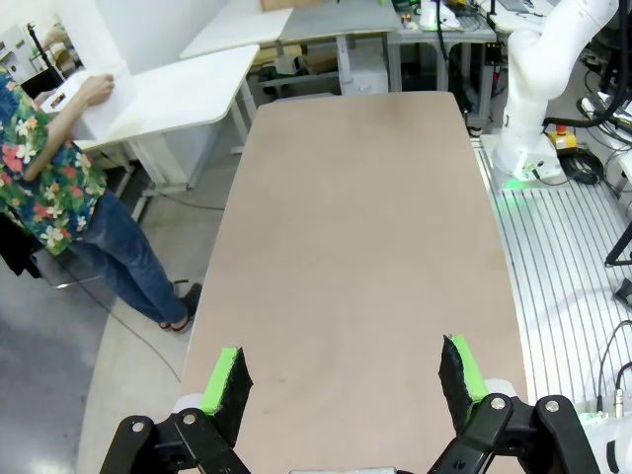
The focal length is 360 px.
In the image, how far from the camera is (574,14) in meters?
0.51

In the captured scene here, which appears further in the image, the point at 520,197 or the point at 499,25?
the point at 499,25

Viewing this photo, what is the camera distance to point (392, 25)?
1.58m

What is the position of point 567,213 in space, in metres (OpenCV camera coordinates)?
(0.688, -0.084, 0.821)

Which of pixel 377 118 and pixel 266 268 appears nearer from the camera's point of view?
pixel 266 268

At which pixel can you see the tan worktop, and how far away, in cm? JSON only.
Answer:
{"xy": [356, 247], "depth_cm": 70.4}

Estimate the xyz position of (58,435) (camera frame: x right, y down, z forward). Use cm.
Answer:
(-143.2, 106.0, 139.4)

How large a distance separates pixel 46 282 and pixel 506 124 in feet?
9.28

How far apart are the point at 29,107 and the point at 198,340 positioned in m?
0.77

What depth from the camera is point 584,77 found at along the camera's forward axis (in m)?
2.52

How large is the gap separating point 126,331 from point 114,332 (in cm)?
9.6

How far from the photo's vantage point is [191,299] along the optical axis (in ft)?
5.77

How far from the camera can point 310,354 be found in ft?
1.94

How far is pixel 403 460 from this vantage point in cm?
46.2

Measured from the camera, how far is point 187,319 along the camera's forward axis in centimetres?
169.2

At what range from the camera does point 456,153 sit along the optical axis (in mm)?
816

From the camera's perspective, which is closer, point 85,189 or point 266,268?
point 266,268

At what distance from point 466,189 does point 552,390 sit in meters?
0.48
